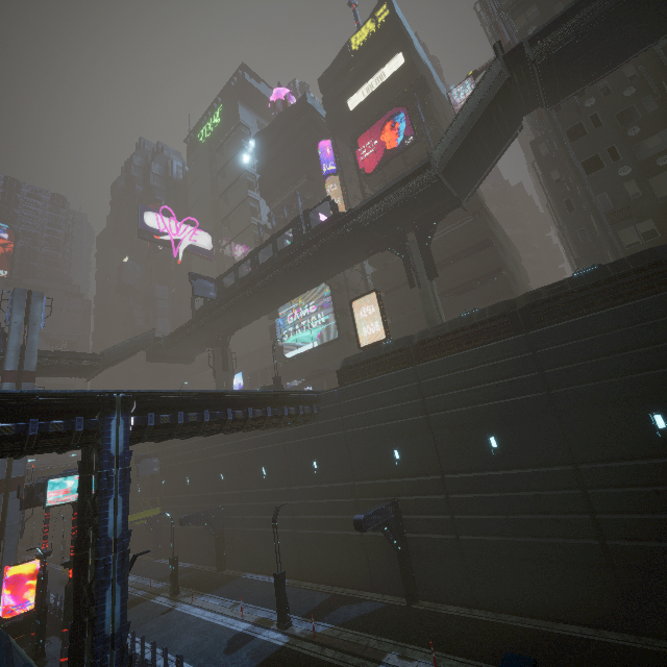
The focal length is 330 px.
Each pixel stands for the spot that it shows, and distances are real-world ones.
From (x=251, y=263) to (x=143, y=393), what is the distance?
770 inches

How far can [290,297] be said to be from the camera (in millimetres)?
34312

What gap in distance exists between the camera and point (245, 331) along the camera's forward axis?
56344 millimetres

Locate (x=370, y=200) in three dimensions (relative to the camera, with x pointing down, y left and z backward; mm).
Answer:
(-9295, -2588, -23328)

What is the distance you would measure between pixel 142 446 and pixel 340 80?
52.3 metres

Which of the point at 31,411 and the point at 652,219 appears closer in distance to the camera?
the point at 31,411

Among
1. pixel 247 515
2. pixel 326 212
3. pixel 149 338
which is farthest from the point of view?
pixel 326 212

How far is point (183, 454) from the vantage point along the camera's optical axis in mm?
34656

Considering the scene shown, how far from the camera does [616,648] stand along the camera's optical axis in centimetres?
1190

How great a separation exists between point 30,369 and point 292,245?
2643cm

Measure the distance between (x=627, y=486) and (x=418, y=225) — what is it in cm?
1875

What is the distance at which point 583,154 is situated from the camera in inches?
935

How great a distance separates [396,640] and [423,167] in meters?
25.2

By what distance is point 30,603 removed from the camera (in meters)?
25.9

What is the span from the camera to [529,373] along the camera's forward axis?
51.7ft

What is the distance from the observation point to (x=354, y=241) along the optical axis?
2644 centimetres

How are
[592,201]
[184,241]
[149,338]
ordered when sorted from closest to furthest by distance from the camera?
[592,201] → [149,338] → [184,241]

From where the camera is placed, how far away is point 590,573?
13.5m

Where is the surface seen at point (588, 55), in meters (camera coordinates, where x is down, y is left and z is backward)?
(-15.29, -14.03, -18.36)

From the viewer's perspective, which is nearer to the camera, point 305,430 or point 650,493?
point 650,493

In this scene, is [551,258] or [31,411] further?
[551,258]

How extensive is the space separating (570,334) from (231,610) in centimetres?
2426

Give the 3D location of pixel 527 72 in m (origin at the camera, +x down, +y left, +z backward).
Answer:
(-15.40, -11.47, -19.67)
